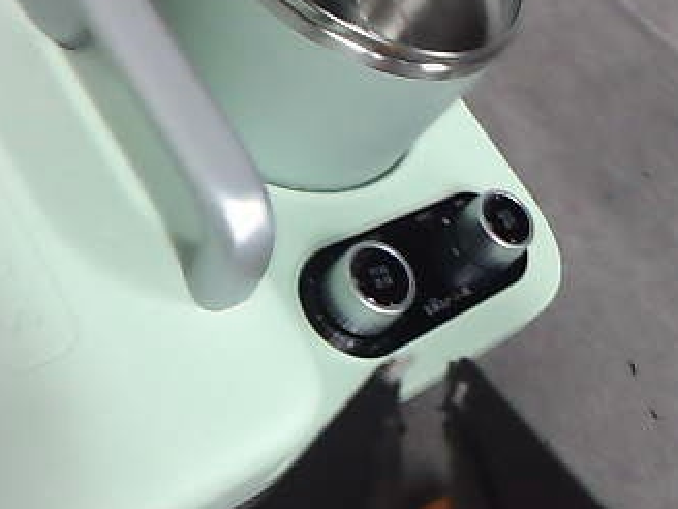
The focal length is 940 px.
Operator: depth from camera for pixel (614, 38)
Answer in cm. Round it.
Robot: Approximately 71 cm
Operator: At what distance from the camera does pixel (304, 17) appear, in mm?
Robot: Approximately 320 mm
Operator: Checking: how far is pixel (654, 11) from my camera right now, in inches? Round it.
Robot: Approximately 30 in
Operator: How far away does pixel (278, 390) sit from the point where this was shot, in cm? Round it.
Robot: Approximately 31 cm
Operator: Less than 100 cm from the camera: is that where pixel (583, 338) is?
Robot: Yep
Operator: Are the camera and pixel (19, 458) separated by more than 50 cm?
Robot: Nope
